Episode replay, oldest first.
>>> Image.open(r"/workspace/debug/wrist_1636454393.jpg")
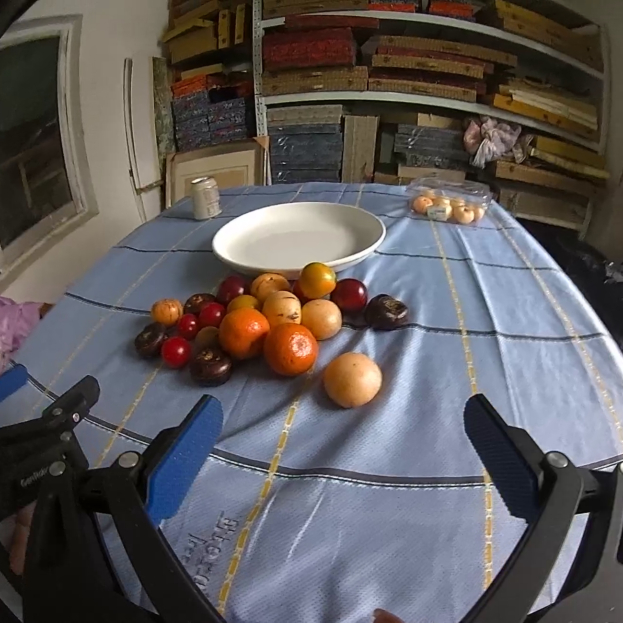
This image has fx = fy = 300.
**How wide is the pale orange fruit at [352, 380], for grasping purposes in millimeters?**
46 millimetres

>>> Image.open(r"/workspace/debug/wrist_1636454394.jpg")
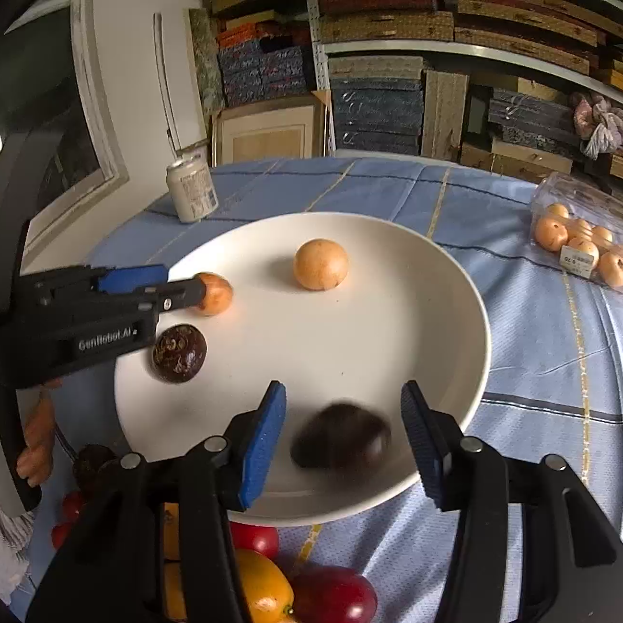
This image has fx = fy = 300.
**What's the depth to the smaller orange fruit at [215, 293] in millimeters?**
205 millimetres

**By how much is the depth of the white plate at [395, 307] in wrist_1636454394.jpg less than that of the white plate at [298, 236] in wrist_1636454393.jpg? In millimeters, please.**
249 millimetres

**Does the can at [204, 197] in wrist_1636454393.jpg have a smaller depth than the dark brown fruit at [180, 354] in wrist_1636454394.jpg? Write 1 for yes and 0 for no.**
0

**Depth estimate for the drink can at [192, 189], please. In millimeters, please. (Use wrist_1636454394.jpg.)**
337 millimetres

